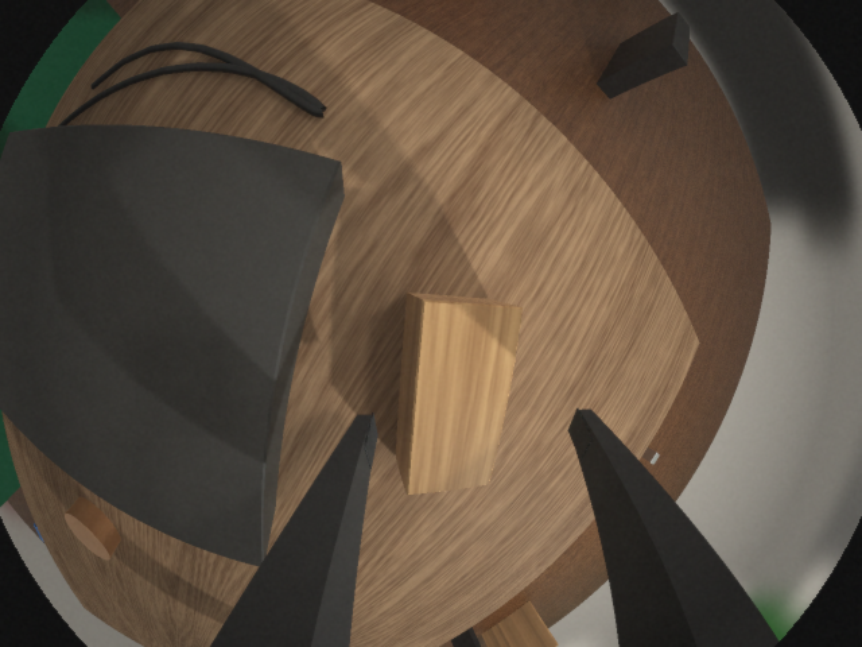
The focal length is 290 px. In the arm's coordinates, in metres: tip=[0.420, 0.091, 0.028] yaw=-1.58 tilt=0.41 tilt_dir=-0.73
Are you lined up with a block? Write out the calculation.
Block: at (453, 390)
Spot straight below the gripper: (473, 419)
Gap right in the picture ≈ -0.008 m
Gap up in the picture ≈ 0.013 m
Picture right, in the arm's axes = (cos(yaw), sin(yaw)) = (cos(-1.58), sin(-1.58)) = (-0.009, -1.000)
Picture up, in the arm's axes = (-sin(yaw), cos(yaw)) = (1.000, -0.009)
Move = gap right * picture right + gap up * picture up = -0.008 * (-0.009, -1.000) + 0.013 * (1.000, -0.009) = (0.013, 0.008) m
New position = tip + move = (0.420, 0.091) + (0.013, 0.008) = (0.433, 0.099) m
Length of the move = sqrt(0.013^2 + 0.008^2) = 0.015 m
Lined up (within 0.02 m)? 0.015 < 0.02, so yes
